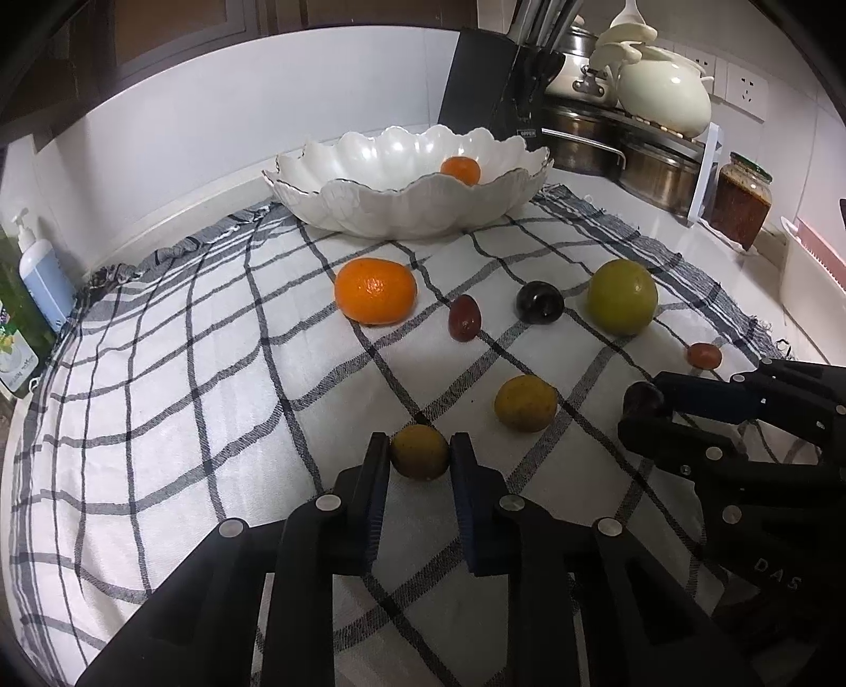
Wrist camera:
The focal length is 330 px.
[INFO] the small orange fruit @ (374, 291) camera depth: 170 millimeters
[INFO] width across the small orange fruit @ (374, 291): 46 millimeters
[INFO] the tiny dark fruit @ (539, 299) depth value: 177 millimeters
